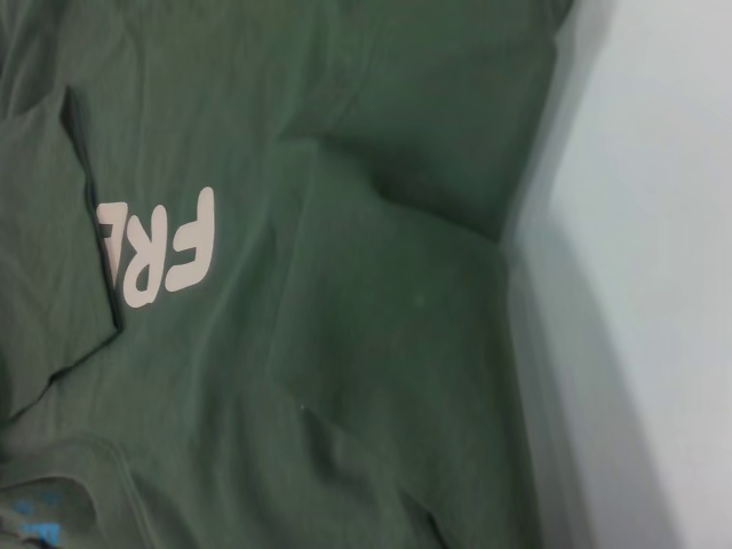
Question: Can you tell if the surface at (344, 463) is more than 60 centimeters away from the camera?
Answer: No

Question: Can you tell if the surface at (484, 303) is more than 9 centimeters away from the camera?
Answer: Yes

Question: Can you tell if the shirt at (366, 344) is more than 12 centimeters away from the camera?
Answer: Yes

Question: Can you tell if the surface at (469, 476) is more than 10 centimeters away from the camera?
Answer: Yes

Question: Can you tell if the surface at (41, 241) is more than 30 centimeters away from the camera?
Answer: Yes

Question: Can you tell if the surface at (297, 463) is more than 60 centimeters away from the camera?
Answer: No

